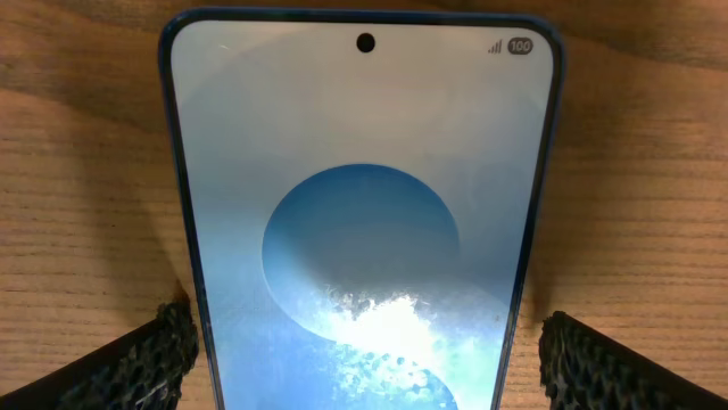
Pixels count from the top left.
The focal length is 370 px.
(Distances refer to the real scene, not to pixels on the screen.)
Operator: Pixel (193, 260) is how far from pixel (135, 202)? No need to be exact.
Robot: 19 mm
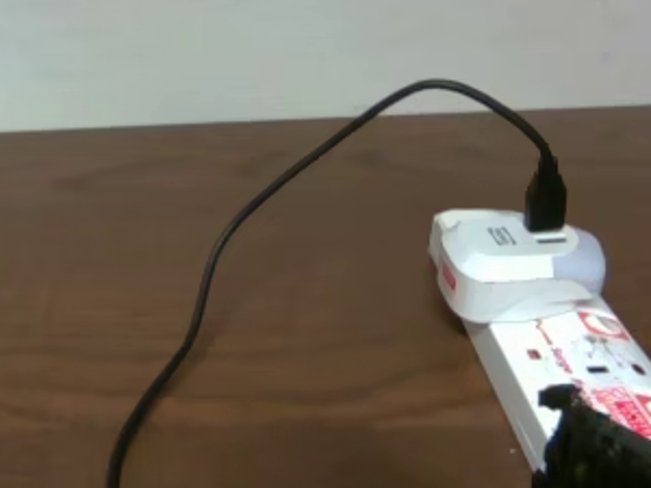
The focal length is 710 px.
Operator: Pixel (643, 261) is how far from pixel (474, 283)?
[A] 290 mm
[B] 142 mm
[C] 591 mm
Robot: B
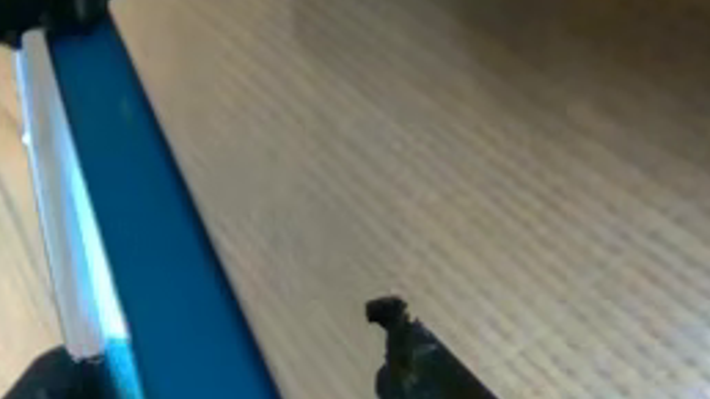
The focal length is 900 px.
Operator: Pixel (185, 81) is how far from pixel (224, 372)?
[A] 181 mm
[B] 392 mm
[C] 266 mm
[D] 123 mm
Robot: A
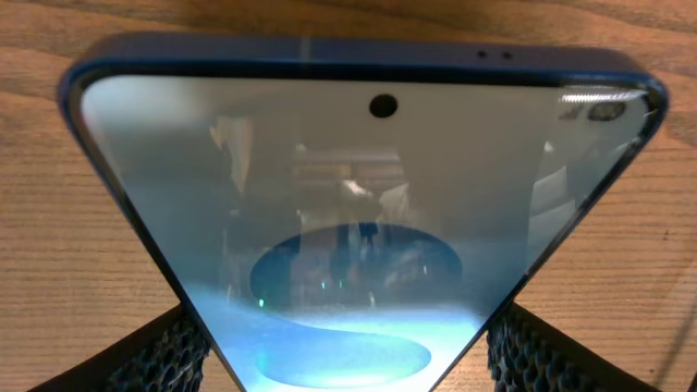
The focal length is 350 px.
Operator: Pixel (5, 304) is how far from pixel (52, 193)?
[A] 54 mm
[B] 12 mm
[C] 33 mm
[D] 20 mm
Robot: A
